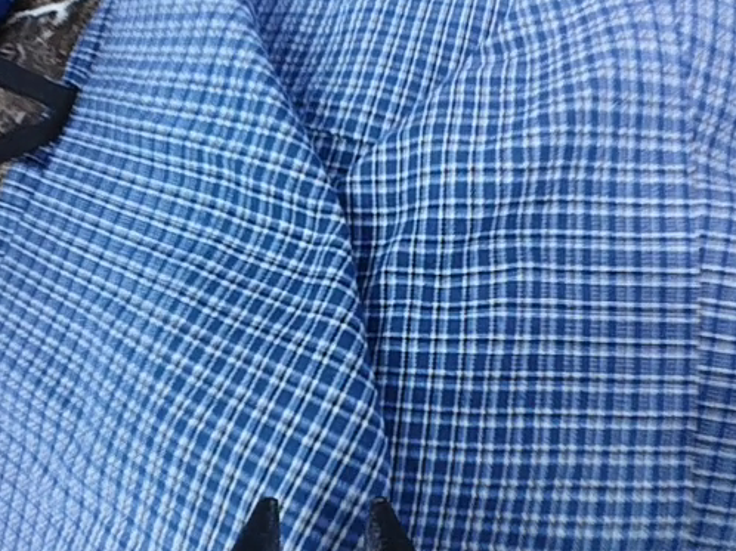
lens-to-pixel (625, 489) distance (inches) = 4.4
pixel (133, 11)–pixel (730, 123) distance (inches) = 8.4
pixel (404, 327)–pixel (76, 74) distance (inches) = 6.8
pixel (546, 132) rearward offset from pixel (721, 350) (inches) = 1.0
depth of pixel (76, 74) (inches) = 7.0
camera depth of pixel (730, 123) (inches) = 4.8
deeper object, pixel (133, 11) vs pixel (404, 327) = pixel (133, 11)
